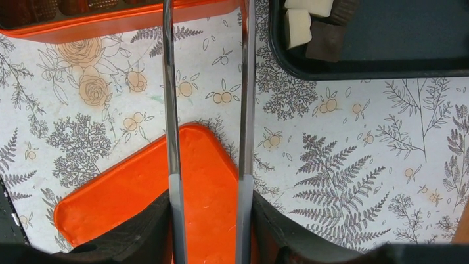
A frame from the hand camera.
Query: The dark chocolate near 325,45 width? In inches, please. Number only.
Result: 1.0
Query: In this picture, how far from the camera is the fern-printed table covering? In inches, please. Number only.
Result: 10.6
